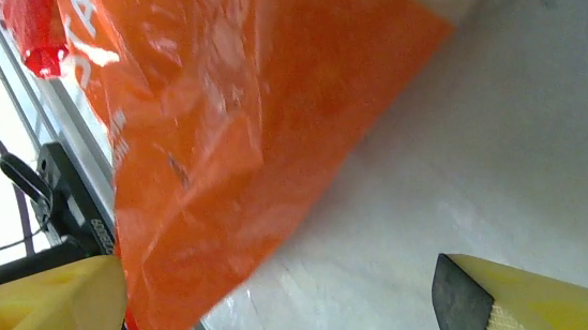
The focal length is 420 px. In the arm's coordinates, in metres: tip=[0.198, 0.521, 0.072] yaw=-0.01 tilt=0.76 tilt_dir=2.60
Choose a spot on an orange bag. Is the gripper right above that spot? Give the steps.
Orange bag: pixel (236, 75)
Where the gripper would land: (390, 212)
Offset right in the picture ≈ -0.019 m
Offset up in the picture ≈ 0.045 m
Picture right, in the arm's axes = (cos(yaw), sin(yaw)) = (cos(-0.01), sin(-0.01)) = (1.000, -0.010)
Picture up, in the arm's axes = (-sin(yaw), cos(yaw)) = (0.010, 1.000)
Move = offset right · picture right + offset up · picture up = -0.019 · (1.000, -0.010) + 0.045 · (0.010, 1.000) = (-0.019, 0.045) m
Target = tip + move = (0.198, 0.521) + (-0.019, 0.045) = (0.179, 0.566) m
Distance to move = √((-0.019)² + 0.045²) = 0.049 m
Lined up (within 0.02 m)? 0.049 ≥ 0.02, so no
